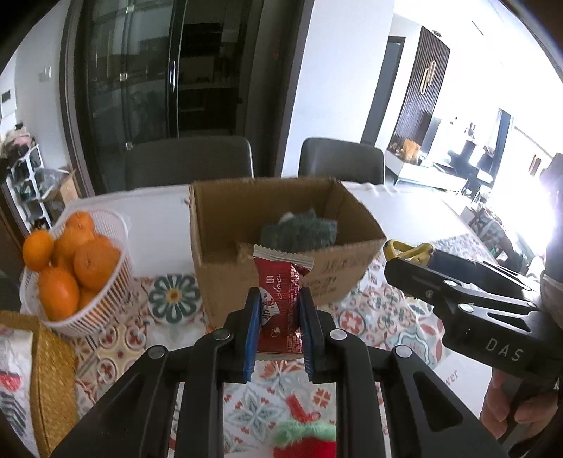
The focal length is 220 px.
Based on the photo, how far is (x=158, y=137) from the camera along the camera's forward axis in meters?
1.172

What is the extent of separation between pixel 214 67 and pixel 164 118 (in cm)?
207.4

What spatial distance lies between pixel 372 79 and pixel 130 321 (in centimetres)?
177.1

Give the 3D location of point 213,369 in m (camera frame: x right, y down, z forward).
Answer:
(-0.022, 0.043, 0.060)

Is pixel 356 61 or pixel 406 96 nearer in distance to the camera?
pixel 356 61

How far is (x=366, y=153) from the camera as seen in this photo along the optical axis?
725mm

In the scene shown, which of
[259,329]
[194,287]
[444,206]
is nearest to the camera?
[259,329]

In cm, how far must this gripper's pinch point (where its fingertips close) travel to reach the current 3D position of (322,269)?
13.0

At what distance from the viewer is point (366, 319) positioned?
0.336 metres

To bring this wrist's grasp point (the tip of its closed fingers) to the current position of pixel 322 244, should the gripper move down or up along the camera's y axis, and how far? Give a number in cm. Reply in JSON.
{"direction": "up", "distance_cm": 2.9}

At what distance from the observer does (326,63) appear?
1003 mm

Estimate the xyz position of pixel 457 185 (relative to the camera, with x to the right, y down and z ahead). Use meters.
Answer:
(3.104, -0.946, 2.722)

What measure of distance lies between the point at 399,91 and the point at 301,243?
9.793 ft

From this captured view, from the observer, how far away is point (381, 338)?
311mm

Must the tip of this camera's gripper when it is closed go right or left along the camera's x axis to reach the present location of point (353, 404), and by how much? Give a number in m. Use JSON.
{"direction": "right", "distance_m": 0.021}

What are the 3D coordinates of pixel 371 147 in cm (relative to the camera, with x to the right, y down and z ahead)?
(35.5, -35.5, 72.8)

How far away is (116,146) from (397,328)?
5.749 feet

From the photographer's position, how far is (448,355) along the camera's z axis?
28.3 centimetres

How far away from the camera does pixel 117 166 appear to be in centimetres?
119.2

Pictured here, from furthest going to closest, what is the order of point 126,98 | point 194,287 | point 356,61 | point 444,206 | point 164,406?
point 356,61 → point 126,98 → point 444,206 → point 194,287 → point 164,406

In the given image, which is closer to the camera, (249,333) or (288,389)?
(249,333)

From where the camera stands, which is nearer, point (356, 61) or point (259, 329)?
point (259, 329)

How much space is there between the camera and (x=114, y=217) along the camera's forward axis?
1.051ft

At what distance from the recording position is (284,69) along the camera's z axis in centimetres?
108.6

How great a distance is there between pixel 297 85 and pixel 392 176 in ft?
6.487

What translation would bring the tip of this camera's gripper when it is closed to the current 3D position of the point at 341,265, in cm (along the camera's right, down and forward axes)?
(7.7, -0.4, 12.6)

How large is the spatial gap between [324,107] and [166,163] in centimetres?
117.2
